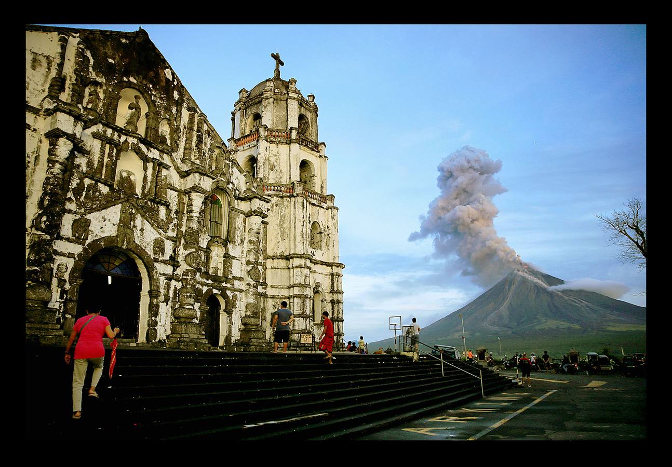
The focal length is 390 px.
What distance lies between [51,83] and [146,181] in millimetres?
4554

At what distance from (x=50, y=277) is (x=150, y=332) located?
431 centimetres

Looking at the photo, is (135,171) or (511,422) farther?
(135,171)

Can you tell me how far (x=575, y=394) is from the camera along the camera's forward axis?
16172 mm

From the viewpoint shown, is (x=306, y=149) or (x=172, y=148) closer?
(x=172, y=148)

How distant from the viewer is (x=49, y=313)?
10.8 metres

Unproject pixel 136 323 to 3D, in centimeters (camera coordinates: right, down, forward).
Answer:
(-764, 346, 1488)

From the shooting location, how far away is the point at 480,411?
11.4 meters

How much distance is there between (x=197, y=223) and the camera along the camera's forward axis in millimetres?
17656

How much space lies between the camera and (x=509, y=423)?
8.96 m

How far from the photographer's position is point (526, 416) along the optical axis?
10.1 meters

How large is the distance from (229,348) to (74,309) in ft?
22.6

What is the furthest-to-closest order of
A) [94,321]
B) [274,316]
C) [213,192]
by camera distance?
1. [213,192]
2. [274,316]
3. [94,321]

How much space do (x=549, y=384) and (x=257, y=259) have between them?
17.6 metres

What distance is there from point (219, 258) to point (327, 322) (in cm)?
814

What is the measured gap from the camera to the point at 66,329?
39.0ft

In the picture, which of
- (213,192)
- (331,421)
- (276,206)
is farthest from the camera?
(276,206)

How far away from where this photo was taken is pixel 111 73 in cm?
1534

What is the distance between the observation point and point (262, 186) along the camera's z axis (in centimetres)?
2928

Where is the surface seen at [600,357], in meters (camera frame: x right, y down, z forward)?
(21.33, 10.04, 31.33)

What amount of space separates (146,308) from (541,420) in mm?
13741

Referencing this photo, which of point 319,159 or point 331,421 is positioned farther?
point 319,159

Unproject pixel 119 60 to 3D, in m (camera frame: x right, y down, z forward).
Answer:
(-8.79, -7.02, 15.73)
